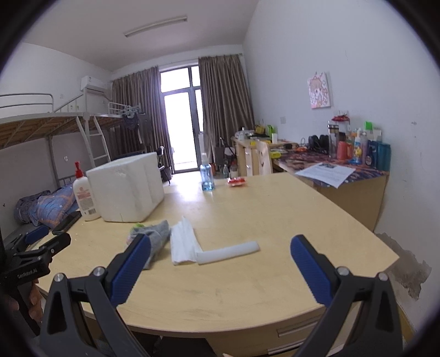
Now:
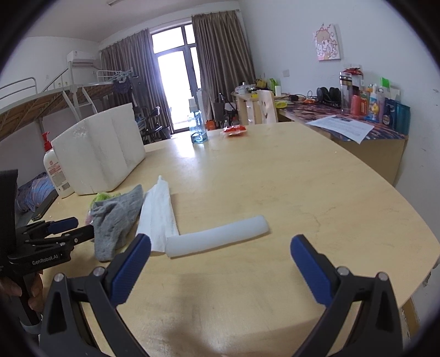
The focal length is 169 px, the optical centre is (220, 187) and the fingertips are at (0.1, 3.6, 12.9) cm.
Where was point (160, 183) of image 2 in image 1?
[185, 220]
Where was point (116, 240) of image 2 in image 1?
[152, 256]
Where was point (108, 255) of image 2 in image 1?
[146, 265]
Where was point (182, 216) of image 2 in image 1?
[203, 242]
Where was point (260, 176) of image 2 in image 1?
[256, 218]
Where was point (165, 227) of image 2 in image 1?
[194, 247]
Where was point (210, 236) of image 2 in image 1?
[225, 252]
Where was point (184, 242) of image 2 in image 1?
[207, 255]
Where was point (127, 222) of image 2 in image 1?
[161, 244]
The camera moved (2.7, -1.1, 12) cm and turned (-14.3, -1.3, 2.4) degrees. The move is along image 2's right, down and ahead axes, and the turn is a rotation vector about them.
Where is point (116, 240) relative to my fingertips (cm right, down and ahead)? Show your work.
Same point in image 1: (152, 256)
Lens distortion: too large to triangulate
Depth by eye: about 16.6 cm
Right of the camera: about -12.3 cm
Down from the camera: about 6.3 cm
Offset = (right, down, depth) - fingertips = (-12.3, 6.3, 16.6) - (0.1, 3.6, 12.9) = (-12.4, 2.7, 3.7) cm
Between the fingers? no
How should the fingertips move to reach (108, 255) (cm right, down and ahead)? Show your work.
Same point in image 1: (146, 265)
Lens distortion: too large to triangulate
Depth by eye: about 15.2 cm
Right of the camera: about -12.9 cm
Down from the camera: about 8.0 cm
Offset = (right, down, depth) - fingertips = (-12.9, 8.0, 15.2) - (0.1, 3.6, 12.9) = (-13.0, 4.4, 2.3) cm
Between the fingers? no
